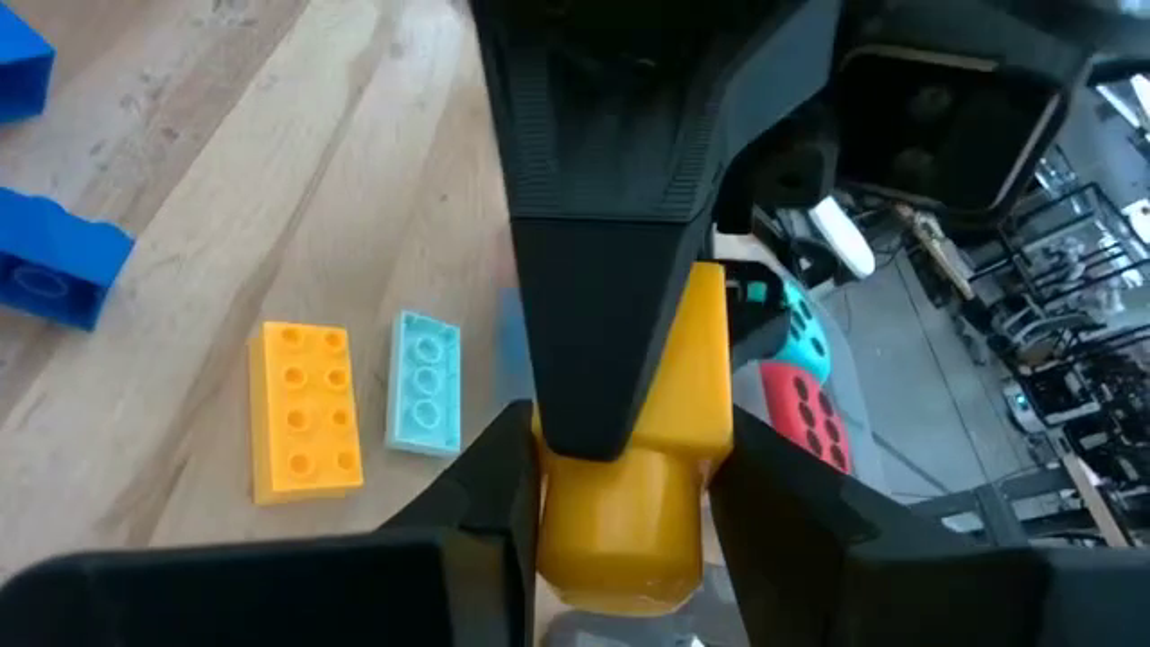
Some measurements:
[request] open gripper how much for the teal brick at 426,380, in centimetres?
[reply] 3.3 cm
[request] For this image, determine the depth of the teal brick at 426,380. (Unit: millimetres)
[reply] 258 mm
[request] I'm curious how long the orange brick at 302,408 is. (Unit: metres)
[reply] 0.063 m
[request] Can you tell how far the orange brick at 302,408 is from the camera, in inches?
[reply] 8.0 in
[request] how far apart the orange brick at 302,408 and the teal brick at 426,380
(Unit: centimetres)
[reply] 6.2 cm
